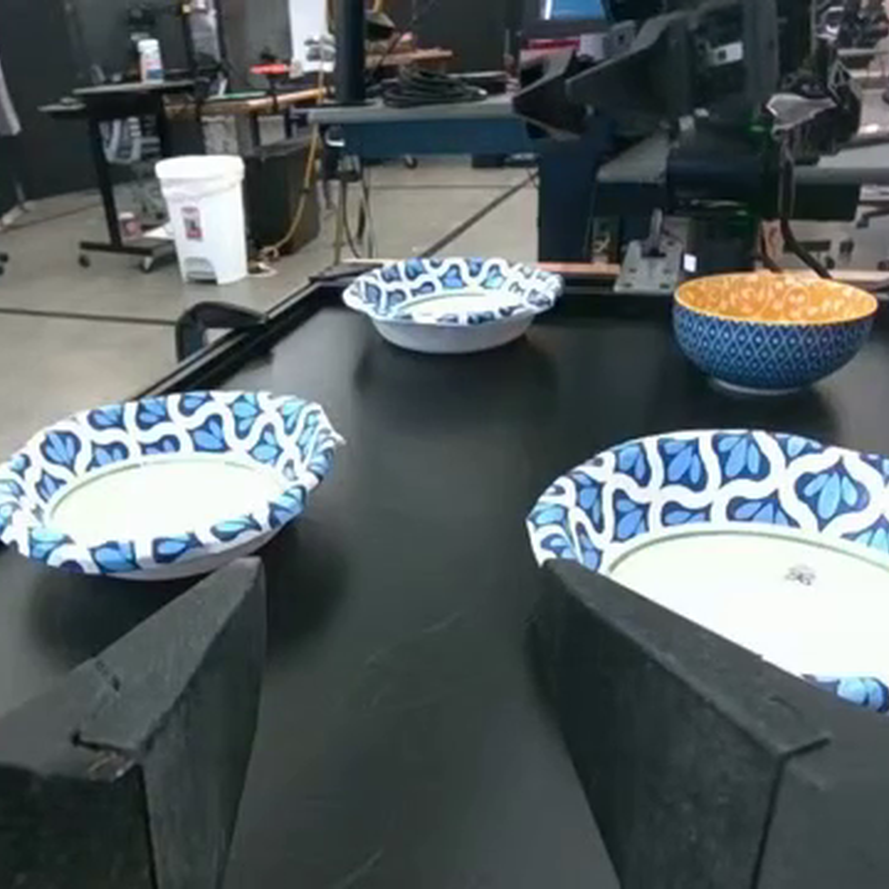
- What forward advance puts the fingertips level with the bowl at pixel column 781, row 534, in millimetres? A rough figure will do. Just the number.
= 229
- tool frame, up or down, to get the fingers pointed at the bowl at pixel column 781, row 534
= down
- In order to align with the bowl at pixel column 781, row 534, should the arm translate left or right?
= right
